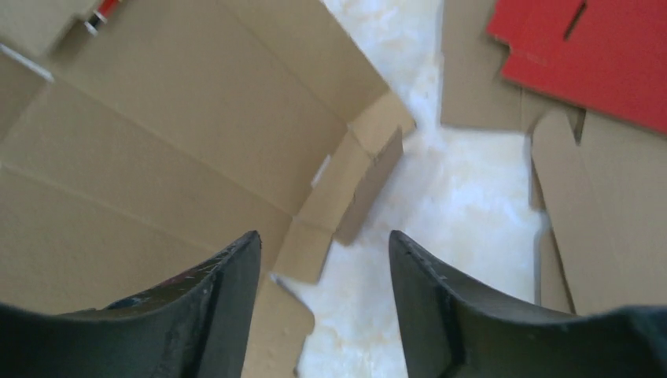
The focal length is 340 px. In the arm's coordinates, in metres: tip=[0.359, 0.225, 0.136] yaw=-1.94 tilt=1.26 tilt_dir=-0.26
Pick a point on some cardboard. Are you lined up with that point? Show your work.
Cardboard: pixel (603, 180)
Going straight down, the gripper lands at: (376, 273)
Gap right in the picture ≈ 0.154 m
Gap up in the picture ≈ 0.051 m
Picture right, in the arm's axes = (cos(yaw), sin(yaw)) = (cos(-1.94), sin(-1.94)) = (-0.361, -0.933)
Picture up, in the arm's axes = (-sin(yaw), cos(yaw)) = (0.933, -0.361)
Move = gap right · picture right + gap up · picture up = 0.154 · (-0.361, -0.933) + 0.051 · (0.933, -0.361) = (-0.008, -0.162) m
New position = tip + move = (0.359, 0.225) + (-0.008, -0.162) = (0.351, 0.063) m
Distance to move = √((-0.008)² + (-0.162)²) = 0.162 m
Lined up (within 0.02 m)? 0.162 ≥ 0.02, so no
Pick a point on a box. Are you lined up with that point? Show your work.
Box: pixel (177, 120)
Going straight down, the gripper lands at: (376, 273)
Gap right in the picture ≈ -0.095 m
Gap up in the picture ≈ 0.079 m
Picture right, in the arm's axes = (cos(yaw), sin(yaw)) = (cos(-1.94), sin(-1.94)) = (-0.361, -0.933)
Picture up, in the arm's axes = (-sin(yaw), cos(yaw)) = (0.933, -0.361)
Move = gap right · picture right + gap up · picture up = -0.095 · (-0.361, -0.933) + 0.079 · (0.933, -0.361) = (0.108, 0.060) m
New position = tip + move = (0.359, 0.225) + (0.108, 0.060) = (0.467, 0.285) m
Distance to move = √(0.108² + 0.060²) = 0.124 m
Lined up (within 0.02 m)? 0.124 ≥ 0.02, so no
